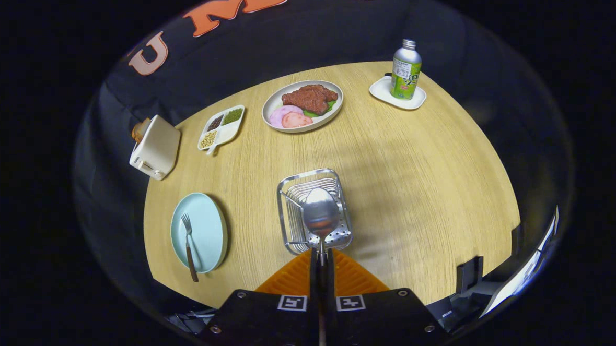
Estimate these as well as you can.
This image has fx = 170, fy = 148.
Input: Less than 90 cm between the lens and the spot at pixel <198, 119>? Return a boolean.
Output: true
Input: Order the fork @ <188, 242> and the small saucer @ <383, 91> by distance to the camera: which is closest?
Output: the fork
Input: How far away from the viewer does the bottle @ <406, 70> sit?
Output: 25.5 cm
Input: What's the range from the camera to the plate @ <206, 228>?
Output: 31.5 cm
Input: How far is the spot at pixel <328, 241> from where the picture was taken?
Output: 24.4 cm
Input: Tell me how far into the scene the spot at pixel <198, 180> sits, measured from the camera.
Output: 40.1 cm
